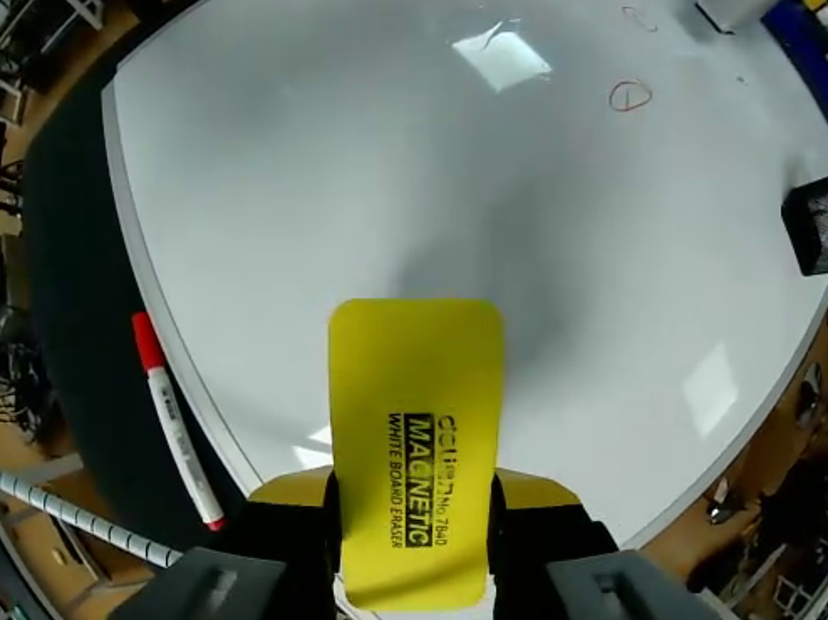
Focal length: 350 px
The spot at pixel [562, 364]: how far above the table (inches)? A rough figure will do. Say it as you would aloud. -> zero inches
